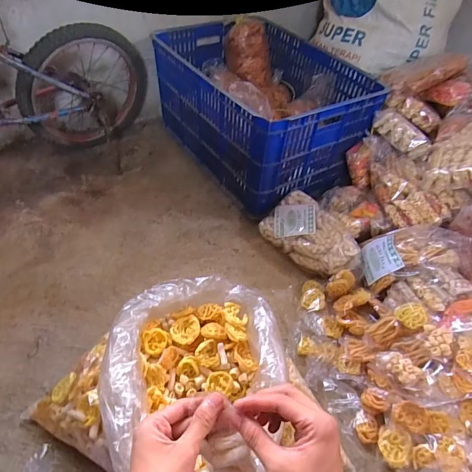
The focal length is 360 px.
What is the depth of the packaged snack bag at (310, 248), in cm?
90.4
